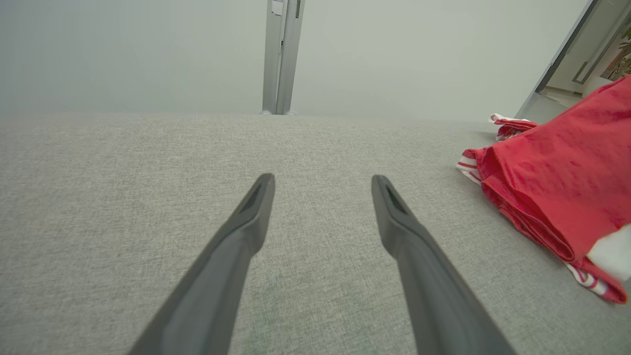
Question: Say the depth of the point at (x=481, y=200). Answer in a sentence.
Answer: The point at (x=481, y=200) has a depth from the camera of 0.244 metres.

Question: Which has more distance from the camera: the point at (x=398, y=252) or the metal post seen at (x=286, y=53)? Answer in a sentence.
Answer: Between the metal post seen at (x=286, y=53) and the point at (x=398, y=252), the more distant from the lens is the metal post seen at (x=286, y=53).

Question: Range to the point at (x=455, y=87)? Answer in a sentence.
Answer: The z-distance from the camera to the point at (x=455, y=87) is 0.789 metres.

